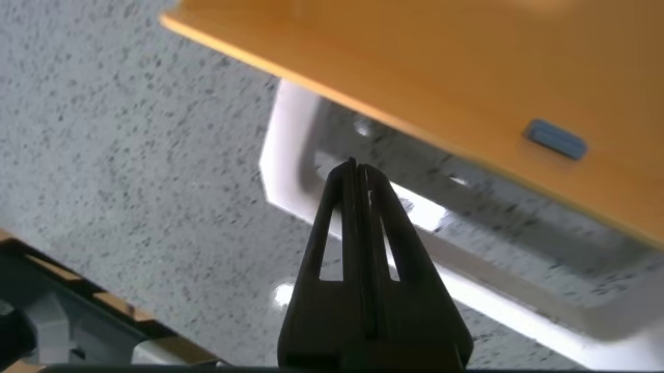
| depth at the spot at pixel (68,28) | 174 mm |
| camera-to-spot at pixel (251,127) distance | 163 mm |
| the spot at pixel (226,343) camera depth | 246 mm |
| straight-line distance the spot at pixel (38,232) to the spot at pixel (68,28) | 181 mm |
| the spot at pixel (38,232) z distance from camera | 268 mm |
| farther from viewpoint the spot at pixel (494,179) vs the spot at pixel (606,19) | the spot at pixel (494,179) |
| distance between the spot at pixel (618,51) and the spot at pixel (251,127) | 144 mm |
| depth at the spot at pixel (618,51) | 111 mm |
